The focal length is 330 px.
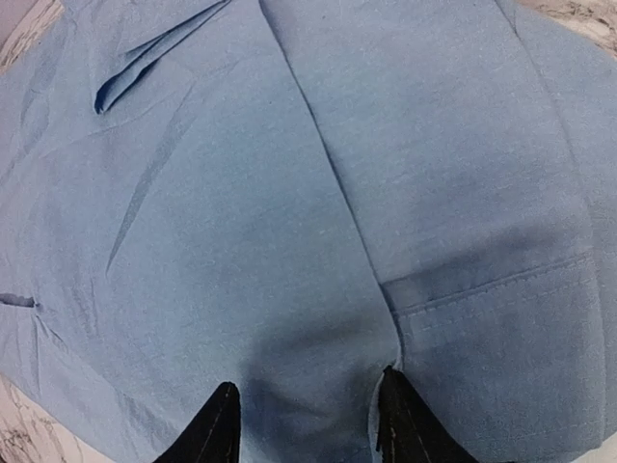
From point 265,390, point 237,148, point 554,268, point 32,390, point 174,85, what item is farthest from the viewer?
point 32,390

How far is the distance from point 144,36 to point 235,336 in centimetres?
17.2

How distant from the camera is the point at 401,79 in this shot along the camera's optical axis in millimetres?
103

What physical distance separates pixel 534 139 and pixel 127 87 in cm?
19.4

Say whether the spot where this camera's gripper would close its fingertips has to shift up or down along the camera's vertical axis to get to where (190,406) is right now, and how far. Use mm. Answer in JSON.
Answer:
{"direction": "down", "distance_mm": 19}

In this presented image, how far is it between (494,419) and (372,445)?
1.57 inches

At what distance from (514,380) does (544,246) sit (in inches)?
1.62

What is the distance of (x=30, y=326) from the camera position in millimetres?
182

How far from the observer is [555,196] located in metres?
0.081

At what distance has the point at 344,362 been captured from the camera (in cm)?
9.5

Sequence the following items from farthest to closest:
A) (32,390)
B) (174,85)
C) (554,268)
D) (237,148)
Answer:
(32,390) > (174,85) > (237,148) > (554,268)

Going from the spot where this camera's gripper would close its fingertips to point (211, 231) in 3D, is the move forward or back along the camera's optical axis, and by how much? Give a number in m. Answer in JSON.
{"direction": "forward", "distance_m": 0.027}

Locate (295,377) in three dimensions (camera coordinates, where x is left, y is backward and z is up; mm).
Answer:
(2, -99, -47)

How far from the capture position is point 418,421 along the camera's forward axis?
6.7 cm

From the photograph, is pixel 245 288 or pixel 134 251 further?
pixel 134 251

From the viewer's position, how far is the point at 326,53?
0.374 feet

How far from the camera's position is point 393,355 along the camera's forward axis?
9.1 cm

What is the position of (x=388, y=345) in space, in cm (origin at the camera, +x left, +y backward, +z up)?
(-2.6, -9.3, -3.5)

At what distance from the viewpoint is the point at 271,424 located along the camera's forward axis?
0.101 meters

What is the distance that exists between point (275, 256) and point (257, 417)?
0.058 meters

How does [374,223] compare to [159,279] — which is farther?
[159,279]

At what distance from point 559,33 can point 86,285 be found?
24.6cm

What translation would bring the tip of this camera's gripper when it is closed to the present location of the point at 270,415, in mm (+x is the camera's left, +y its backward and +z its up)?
(11, -8, -12)

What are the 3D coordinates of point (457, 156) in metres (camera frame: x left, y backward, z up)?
(-0.049, -0.094, 0.022)

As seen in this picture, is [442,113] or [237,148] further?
[237,148]

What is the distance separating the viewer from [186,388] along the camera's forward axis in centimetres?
11.5

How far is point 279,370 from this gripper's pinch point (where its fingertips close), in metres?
0.013
